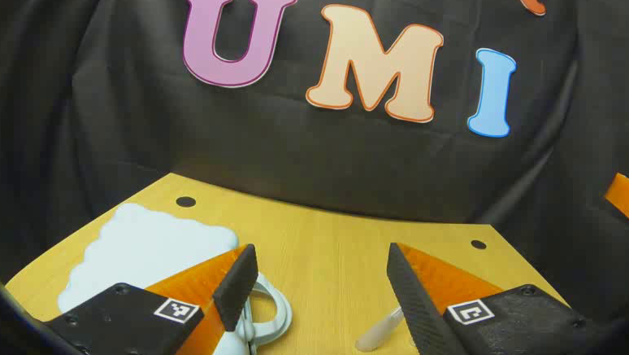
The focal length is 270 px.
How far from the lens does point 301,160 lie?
625 mm

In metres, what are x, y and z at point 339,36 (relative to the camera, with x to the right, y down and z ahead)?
(0.054, -0.353, 0.496)

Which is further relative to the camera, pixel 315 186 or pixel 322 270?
pixel 315 186

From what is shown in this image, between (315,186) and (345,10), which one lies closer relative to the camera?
(345,10)

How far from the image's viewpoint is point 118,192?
68.8 cm

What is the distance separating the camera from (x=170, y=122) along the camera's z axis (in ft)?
1.951

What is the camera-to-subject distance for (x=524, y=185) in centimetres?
62.3

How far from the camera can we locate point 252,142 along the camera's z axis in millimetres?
607

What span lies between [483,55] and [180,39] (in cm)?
78.1

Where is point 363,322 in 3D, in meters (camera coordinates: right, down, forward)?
(0.073, 0.269, 0.355)

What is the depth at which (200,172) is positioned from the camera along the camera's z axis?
644 millimetres

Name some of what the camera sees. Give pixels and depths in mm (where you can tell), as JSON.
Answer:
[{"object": "small whitish tube", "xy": [379, 331]}, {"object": "pale blue suitcase", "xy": [148, 253]}, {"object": "wooden table", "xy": [326, 229], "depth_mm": 611}]

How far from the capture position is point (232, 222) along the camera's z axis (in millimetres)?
561

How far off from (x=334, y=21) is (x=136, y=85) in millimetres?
557

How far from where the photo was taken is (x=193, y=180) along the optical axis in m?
0.660

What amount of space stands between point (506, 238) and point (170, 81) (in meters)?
1.112

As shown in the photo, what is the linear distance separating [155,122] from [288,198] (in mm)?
431
